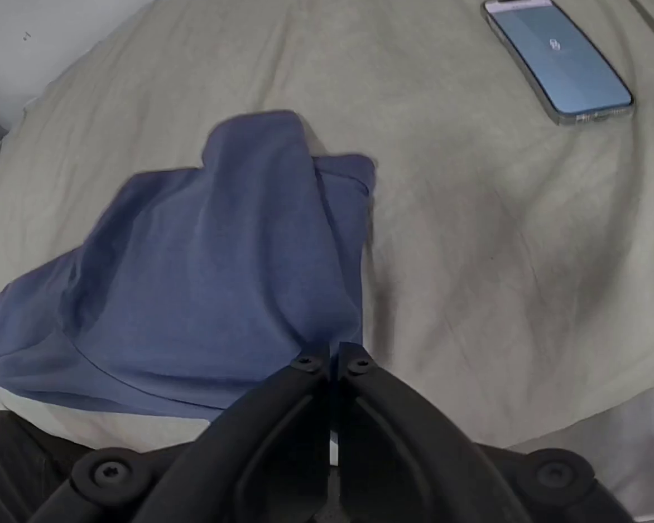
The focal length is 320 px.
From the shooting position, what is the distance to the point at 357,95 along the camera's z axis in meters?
0.202

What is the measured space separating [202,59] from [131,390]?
0.347 meters

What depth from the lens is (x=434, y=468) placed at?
0.052 meters

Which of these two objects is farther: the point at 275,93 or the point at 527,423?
the point at 275,93

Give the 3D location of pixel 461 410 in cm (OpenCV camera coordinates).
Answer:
(6.1, 7.1, 13.0)

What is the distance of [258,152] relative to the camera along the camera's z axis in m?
0.196

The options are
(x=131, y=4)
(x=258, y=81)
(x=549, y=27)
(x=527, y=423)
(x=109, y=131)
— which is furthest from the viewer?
(x=131, y=4)

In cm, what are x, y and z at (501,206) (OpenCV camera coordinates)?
(9.1, -2.6, 14.6)

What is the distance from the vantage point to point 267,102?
0.764 ft

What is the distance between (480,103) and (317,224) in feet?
0.419

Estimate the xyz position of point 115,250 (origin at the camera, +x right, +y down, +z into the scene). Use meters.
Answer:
(-0.177, -0.003, 0.229)

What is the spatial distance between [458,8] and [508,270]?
0.746 ft

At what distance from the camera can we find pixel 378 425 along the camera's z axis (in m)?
0.071

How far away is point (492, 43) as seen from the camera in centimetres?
17.5

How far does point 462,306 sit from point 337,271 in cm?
6.2

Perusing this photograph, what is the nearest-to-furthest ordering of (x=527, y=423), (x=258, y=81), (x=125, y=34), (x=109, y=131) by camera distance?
(x=527, y=423) < (x=258, y=81) < (x=109, y=131) < (x=125, y=34)

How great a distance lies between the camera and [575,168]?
0.135 m

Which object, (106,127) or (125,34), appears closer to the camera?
(106,127)

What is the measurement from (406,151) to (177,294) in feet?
0.556

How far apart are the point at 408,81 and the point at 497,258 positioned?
13.6 centimetres

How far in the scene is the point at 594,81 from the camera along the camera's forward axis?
0.136 meters

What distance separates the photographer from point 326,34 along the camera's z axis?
237 mm

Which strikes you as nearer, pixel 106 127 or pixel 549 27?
pixel 549 27
